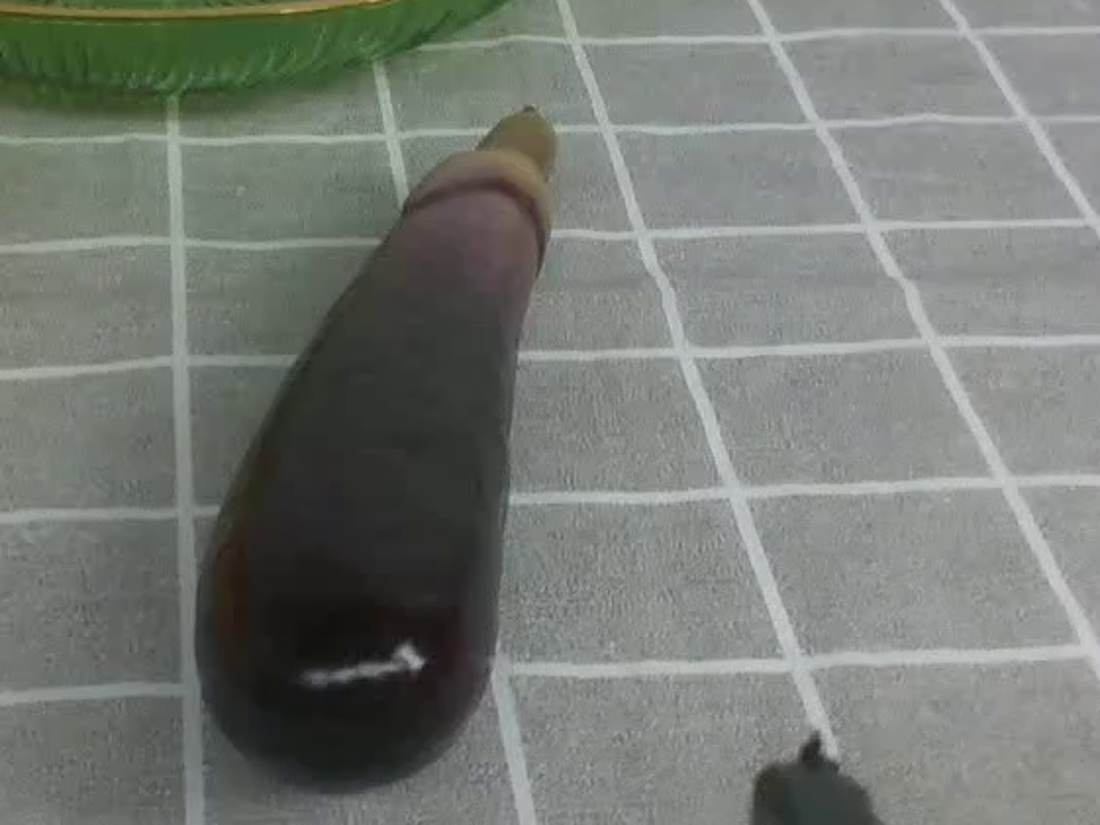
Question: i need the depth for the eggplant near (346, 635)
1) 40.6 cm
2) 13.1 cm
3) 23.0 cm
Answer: 3)

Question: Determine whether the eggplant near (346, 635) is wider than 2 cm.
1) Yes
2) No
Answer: 1)

